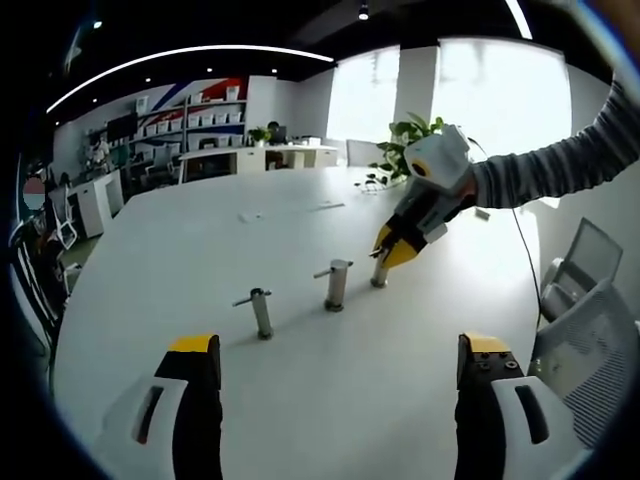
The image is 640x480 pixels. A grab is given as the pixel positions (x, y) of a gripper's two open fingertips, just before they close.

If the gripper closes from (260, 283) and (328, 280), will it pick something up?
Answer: No

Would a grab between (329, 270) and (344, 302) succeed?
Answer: Yes

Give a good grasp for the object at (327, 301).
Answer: [[321, 278], [351, 292]]

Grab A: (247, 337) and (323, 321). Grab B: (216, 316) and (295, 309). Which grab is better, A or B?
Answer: B

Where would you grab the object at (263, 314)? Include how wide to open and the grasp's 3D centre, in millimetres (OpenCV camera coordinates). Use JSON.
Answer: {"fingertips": [[235, 325], [276, 304]], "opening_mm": 50, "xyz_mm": [-78, 70, 194]}

